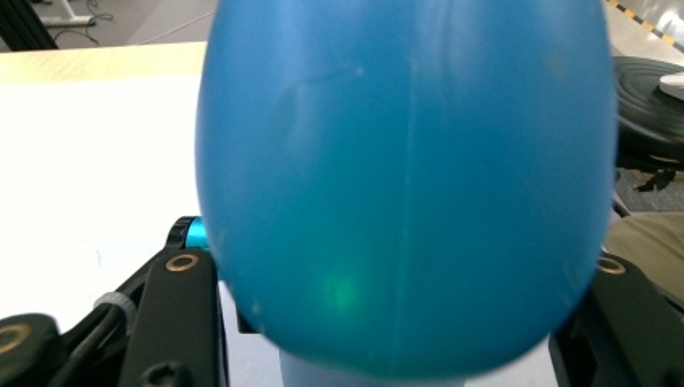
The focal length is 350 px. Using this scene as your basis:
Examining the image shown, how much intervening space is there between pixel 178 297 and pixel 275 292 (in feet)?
0.067

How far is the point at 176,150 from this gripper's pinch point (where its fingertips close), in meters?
0.223

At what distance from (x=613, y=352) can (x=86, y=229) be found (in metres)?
0.271

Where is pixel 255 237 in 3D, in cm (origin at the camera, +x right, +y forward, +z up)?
(-1.5, 6.0, -0.8)

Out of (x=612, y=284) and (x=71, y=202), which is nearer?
(x=612, y=284)

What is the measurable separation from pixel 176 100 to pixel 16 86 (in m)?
0.172

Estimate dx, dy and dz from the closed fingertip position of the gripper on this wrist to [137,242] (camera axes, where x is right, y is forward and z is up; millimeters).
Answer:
(-138, 105, -23)

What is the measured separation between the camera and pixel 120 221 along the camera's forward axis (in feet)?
0.757

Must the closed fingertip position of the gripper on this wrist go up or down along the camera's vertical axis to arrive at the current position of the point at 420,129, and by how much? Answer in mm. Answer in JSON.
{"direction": "up", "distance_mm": 17}

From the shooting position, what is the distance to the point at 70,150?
280mm

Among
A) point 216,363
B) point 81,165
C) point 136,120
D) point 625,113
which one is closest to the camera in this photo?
point 216,363

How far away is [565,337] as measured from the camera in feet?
0.227

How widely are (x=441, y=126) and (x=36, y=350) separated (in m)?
0.071

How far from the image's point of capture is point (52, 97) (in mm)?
335

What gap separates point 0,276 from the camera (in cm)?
20.3

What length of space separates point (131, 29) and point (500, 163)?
268.9 centimetres

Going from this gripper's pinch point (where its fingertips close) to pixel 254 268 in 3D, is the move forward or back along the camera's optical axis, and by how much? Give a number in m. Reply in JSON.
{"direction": "back", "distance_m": 0.052}

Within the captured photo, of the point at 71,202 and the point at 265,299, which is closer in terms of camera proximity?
the point at 265,299

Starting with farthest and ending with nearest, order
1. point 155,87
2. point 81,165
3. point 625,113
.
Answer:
point 625,113 > point 155,87 > point 81,165

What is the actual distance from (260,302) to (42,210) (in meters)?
0.258

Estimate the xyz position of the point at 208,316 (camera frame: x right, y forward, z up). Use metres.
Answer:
(-0.024, 0.062, -0.022)

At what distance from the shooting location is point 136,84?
13.77 inches

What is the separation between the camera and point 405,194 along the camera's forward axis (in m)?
0.053

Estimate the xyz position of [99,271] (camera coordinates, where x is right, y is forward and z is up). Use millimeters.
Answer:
(-143, 205, -46)

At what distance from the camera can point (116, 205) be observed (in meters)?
0.240

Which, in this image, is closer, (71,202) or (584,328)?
(584,328)

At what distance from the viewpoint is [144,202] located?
242 millimetres
